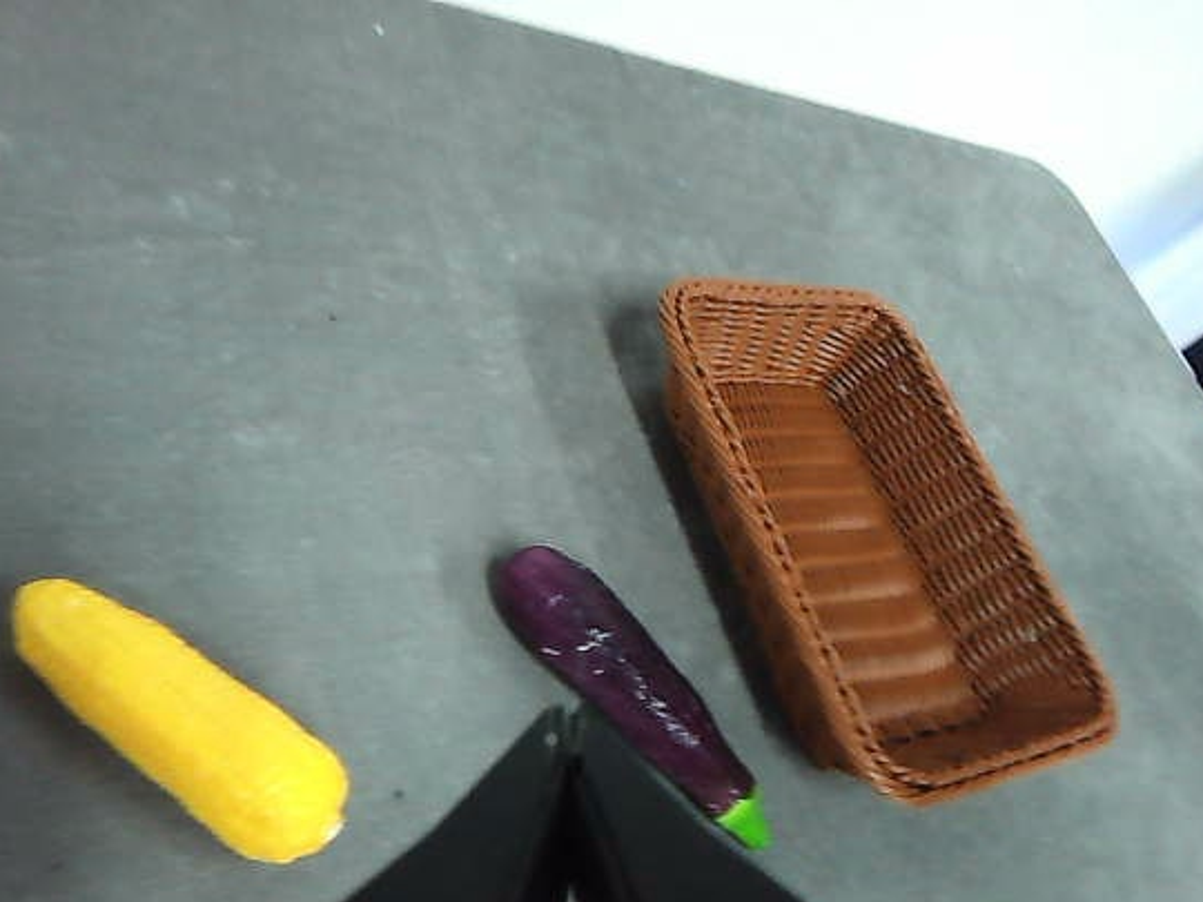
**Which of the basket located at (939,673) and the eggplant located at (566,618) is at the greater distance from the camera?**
the basket

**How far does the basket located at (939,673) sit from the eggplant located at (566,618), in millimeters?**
about 248 mm

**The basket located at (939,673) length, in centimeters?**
about 28.9 cm

